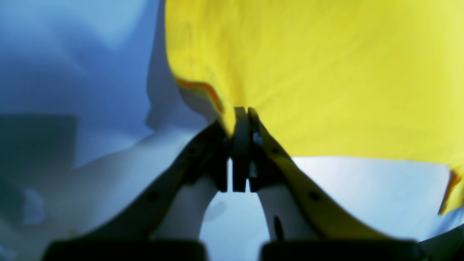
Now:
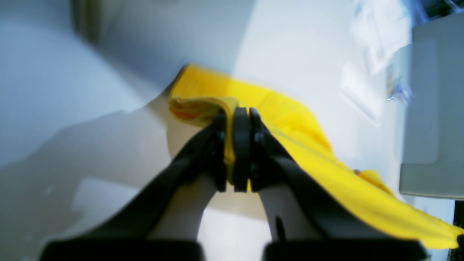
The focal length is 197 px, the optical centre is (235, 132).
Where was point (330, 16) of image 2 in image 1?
out of view
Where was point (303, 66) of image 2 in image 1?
out of view
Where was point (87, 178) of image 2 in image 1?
out of view
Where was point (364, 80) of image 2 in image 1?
out of view
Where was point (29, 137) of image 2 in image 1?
out of view
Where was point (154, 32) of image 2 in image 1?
out of view
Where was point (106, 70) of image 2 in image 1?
out of view
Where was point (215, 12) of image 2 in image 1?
out of view
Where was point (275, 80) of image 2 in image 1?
out of view
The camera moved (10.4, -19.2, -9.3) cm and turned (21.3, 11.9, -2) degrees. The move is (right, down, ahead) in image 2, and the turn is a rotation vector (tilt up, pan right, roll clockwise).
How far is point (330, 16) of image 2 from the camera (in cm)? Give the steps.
Match in image 1: out of view, so can't triangulate
Depth ~ 48.0 cm
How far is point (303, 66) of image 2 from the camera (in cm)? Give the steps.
Match in image 1: out of view, so can't triangulate
Depth ~ 41.2 cm
